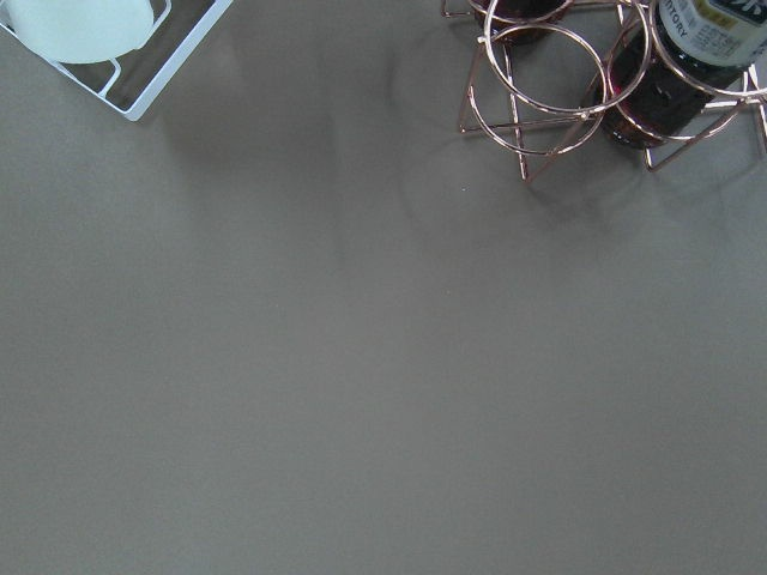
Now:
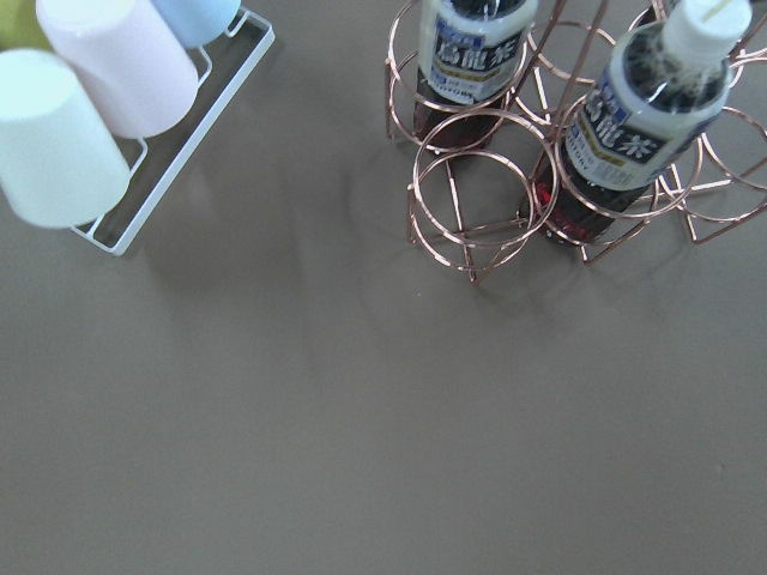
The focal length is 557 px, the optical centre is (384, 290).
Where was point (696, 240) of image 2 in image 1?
out of view
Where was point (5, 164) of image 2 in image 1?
out of view
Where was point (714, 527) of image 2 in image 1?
[765, 462]
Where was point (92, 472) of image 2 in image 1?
[92, 355]
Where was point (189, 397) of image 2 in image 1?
[203, 281]
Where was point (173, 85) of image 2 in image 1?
out of view
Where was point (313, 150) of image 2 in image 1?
[356, 23]
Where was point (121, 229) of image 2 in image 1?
[137, 92]
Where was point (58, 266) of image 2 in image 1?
[64, 129]
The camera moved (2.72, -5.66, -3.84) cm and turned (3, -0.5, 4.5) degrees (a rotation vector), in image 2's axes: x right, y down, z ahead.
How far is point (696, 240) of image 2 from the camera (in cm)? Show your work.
Same point in image 1: out of view, so can't triangulate
Depth by eye: about 43.1 cm
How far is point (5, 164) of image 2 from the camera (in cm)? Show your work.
Same point in image 1: out of view, so can't triangulate
Depth by eye: about 30.4 cm
